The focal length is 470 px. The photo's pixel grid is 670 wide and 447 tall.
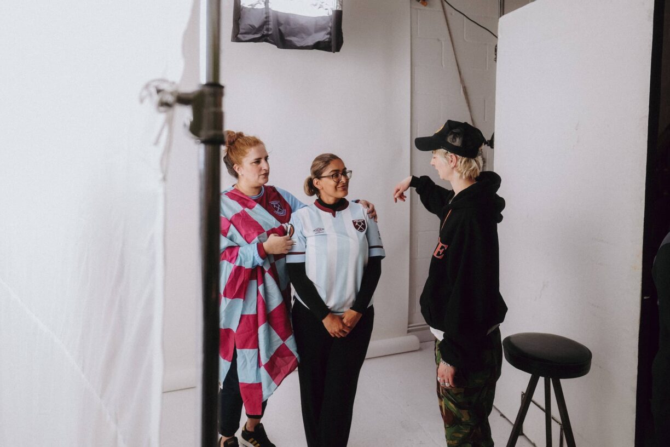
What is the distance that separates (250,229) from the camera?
1944 mm

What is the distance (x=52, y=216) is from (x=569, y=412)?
6.91 feet

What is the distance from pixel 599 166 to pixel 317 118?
1.69 metres

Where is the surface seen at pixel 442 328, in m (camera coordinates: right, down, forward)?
(0.38, 0.38, 1.67)

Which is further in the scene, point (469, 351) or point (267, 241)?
point (267, 241)

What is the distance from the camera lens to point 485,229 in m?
1.59

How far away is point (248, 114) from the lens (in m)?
2.80

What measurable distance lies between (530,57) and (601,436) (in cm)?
163

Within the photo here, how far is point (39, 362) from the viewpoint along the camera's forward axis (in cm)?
64

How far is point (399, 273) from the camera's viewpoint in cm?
331

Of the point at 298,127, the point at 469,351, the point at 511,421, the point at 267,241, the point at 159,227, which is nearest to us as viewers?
the point at 159,227

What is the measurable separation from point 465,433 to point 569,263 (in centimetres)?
83

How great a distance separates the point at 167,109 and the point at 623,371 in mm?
1860

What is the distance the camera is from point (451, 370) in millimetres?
1594

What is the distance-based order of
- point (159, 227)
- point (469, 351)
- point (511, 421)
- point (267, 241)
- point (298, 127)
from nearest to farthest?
point (159, 227) < point (469, 351) < point (267, 241) < point (511, 421) < point (298, 127)

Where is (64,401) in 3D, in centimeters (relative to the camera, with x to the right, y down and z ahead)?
(-35, 23, 61)

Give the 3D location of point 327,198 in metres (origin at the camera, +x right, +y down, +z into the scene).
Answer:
(-0.03, -0.10, 1.91)

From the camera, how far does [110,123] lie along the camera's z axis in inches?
21.8

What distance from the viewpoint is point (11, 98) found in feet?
1.98

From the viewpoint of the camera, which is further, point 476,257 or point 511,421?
point 511,421

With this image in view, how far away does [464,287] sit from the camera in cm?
156

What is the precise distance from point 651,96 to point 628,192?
1.09ft

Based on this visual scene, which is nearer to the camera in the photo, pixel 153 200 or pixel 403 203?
pixel 153 200
